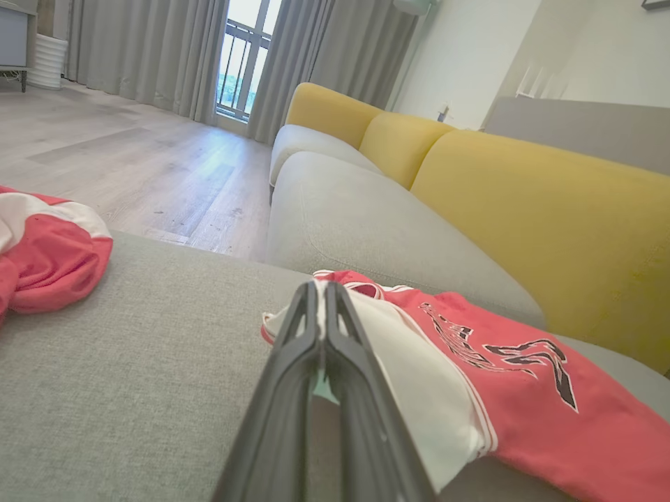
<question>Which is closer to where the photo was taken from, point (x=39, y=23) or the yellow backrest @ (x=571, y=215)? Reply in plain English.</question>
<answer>The nearer to the camera, of point (x=39, y=23) and the yellow backrest @ (x=571, y=215), is the yellow backrest @ (x=571, y=215).</answer>
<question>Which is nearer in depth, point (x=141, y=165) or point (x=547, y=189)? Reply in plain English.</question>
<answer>For point (x=141, y=165) versus point (x=547, y=189), closer to the camera is point (x=547, y=189).</answer>
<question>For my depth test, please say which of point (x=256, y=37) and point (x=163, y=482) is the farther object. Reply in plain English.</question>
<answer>Looking at point (x=256, y=37) and point (x=163, y=482), the one further back is point (x=256, y=37).</answer>
